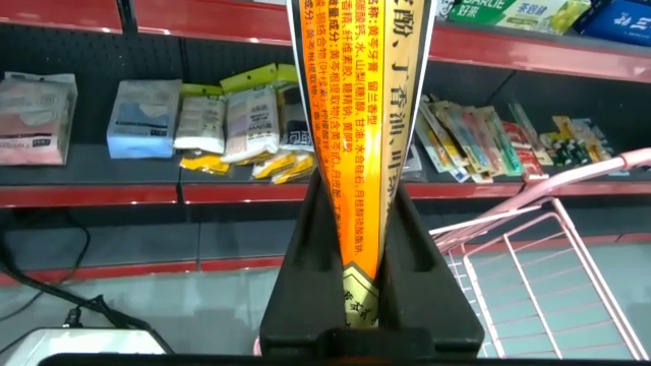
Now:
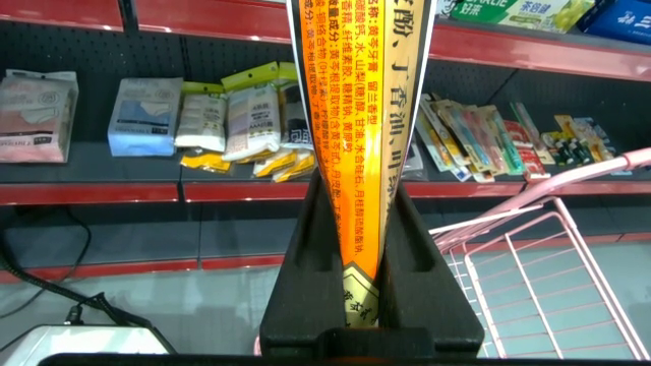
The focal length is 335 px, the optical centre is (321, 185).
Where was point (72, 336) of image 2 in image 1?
[71, 338]
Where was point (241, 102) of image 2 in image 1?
[240, 103]
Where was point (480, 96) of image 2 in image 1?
[478, 97]
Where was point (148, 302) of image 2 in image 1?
[146, 304]
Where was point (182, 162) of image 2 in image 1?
[181, 163]
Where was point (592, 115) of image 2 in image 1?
[590, 116]
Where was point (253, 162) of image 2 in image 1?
[252, 163]
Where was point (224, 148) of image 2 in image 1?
[223, 150]
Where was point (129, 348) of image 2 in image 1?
[128, 349]
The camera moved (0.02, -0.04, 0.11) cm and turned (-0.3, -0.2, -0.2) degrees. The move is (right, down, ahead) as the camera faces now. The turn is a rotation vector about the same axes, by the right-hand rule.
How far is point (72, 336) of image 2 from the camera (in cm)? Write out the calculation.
Match in image 1: (71, 338)
Lens distortion: small
With the camera's turn undone = (71, 338) rotated by (0.3, 0.2, 0.2) degrees = (73, 335)
Parallax in x = 73 - 72 = 1 px, too small to triangulate
Estimated depth ≈ 80.5 cm
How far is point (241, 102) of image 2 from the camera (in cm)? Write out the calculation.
Match in image 1: (240, 103)
Lens distortion: small
With the camera's turn undone = (240, 103) rotated by (0.3, 0.2, 0.2) degrees = (241, 101)
Parallax in y = 101 - 102 = -1 px, too small to triangulate
Estimated depth ≈ 75.0 cm
